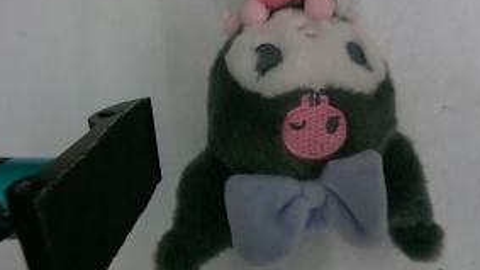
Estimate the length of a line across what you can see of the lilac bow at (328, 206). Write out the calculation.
Actual size ~ 4.5 cm
Opposite edges: (229, 225), (386, 196)
Apparent size = sqrt((386 - 229)**2 + (225 - 196)**2) = 160 px
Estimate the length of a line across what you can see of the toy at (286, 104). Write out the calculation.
Actual size ~ 6.9 cm
Opposite edges: (278, 8), (298, 239)
Apparent size = sqrt((298 - 278)**2 + (239 - 8)**2) = 232 px
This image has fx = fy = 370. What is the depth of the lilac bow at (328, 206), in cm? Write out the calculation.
Depth = focal length * actual size / apparent size = 370 * 4.5 / 160 = 10.4 cm
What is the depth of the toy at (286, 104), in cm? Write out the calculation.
Depth = focal length * actual size / apparent size = 370 * 6.9 / 232 = 11.0 cm
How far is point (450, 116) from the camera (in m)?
0.159
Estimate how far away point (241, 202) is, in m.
0.103
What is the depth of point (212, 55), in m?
0.164
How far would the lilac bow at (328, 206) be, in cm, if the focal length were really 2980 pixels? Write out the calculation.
Depth = focal length * actual size / apparent size = 2980 * 4.5 / 160 = 83.8 cm
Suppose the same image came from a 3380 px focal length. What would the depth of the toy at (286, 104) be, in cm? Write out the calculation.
Depth = focal length * actual size / apparent size = 3380 * 6.9 / 232 = 100.5 cm
